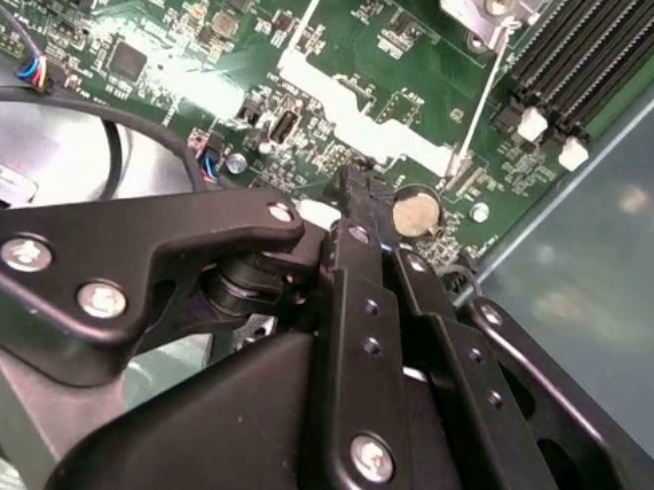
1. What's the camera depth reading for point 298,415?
7.5 centimeters.
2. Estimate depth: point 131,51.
18.3 centimeters.
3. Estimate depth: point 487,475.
7.4 centimeters.
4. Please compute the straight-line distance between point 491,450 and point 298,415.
2.8 centimeters.
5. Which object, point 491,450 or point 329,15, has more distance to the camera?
Point 329,15.
